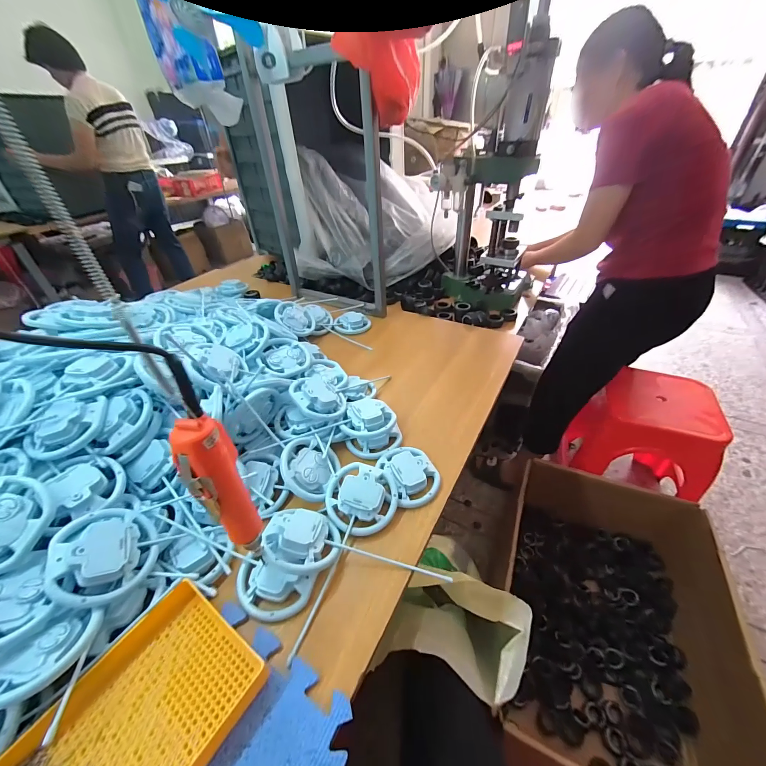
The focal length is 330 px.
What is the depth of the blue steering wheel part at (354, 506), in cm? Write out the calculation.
Edges: (337, 472), (291, 664)
Actual size across the view ≈ 26.6 cm
Size in the image = √((337 - 291)² + (664 - 472)²) = 197 px
Depth = focal length × actual size / size in the image = 330 × 26.6 / 197 = 44.6 cm
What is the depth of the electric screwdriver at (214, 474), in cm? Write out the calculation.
Edges: (178, 418), (254, 547)
Actual size across the view ≈ 14.4 cm
Size in the image = √((254 - 178)² + (547 - 418)²) = 150 px
Depth = focal length × actual size / size in the image = 330 × 14.4 / 150 = 31.7 cm
